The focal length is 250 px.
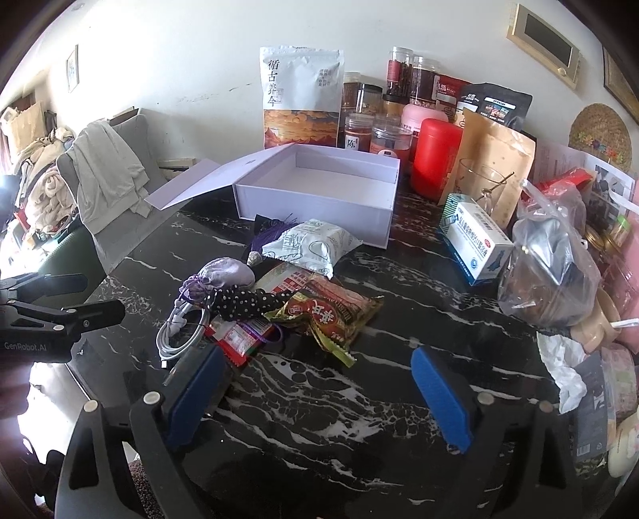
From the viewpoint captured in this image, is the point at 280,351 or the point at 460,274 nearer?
the point at 280,351

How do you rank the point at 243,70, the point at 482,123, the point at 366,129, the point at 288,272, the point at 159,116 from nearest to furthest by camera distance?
the point at 288,272, the point at 482,123, the point at 366,129, the point at 243,70, the point at 159,116

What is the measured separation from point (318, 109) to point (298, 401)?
0.51 m

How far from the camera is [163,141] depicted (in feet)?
2.77

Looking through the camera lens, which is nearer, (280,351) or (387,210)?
(280,351)

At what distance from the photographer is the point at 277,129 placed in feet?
1.57

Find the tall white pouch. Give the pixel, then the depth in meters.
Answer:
(302, 98), 0.411 meters

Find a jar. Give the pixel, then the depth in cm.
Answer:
(354, 134), 45.1 cm

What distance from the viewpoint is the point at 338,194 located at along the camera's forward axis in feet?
1.38

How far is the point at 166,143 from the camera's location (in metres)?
0.85

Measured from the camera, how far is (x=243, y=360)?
0.20 meters

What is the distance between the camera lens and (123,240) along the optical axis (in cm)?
70.3

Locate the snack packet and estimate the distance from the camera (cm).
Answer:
(332, 315), 19.4 cm

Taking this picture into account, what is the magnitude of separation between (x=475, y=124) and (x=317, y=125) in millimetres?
318

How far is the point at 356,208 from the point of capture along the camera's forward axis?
0.29m

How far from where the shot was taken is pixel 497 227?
0.26 metres

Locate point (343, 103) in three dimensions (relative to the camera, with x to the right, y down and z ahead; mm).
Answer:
(67, -452, 524)

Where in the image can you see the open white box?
(320, 192)

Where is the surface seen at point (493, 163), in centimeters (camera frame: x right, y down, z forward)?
(30.9, -19.7, 31.6)

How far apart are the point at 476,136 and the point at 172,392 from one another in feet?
1.67

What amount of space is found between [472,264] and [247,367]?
29.2cm
